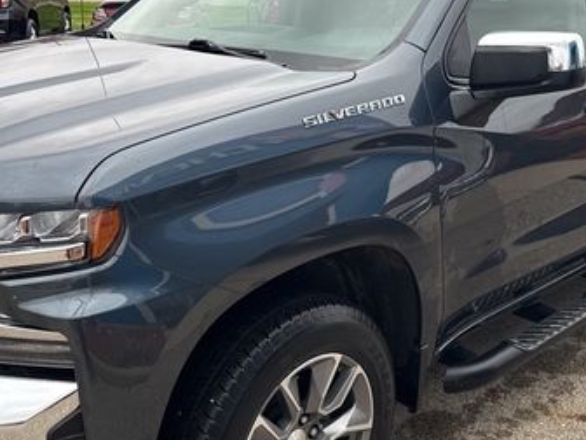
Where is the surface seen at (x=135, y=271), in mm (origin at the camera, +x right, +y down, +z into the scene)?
(-342, 111, 1855)

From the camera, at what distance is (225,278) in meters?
1.99

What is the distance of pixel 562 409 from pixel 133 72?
6.92ft

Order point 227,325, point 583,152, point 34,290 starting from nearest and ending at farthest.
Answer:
point 34,290 → point 227,325 → point 583,152

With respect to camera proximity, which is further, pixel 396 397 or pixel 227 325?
pixel 396 397

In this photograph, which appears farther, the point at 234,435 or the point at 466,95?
the point at 466,95

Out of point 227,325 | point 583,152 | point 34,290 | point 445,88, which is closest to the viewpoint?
point 34,290

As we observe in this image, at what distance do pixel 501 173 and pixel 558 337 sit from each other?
0.82 m

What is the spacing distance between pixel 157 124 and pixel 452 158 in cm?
96

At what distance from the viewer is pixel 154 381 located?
1915mm

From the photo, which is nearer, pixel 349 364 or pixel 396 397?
pixel 349 364

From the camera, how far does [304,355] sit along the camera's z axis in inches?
87.6

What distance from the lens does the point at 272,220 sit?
6.83 feet

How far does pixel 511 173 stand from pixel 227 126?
3.73 feet

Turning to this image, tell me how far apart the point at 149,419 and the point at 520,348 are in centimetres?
157

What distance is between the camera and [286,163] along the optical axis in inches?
84.0

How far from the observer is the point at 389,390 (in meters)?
2.55

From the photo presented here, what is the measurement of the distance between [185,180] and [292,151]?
0.33 metres

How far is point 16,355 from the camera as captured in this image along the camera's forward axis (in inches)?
72.6

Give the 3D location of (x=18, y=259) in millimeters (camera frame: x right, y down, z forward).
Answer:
(-580, 83, 1812)

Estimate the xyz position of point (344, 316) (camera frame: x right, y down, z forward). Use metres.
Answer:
(0.14, 0.26, 2.32)

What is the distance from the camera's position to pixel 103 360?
5.99ft

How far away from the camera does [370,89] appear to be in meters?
2.38
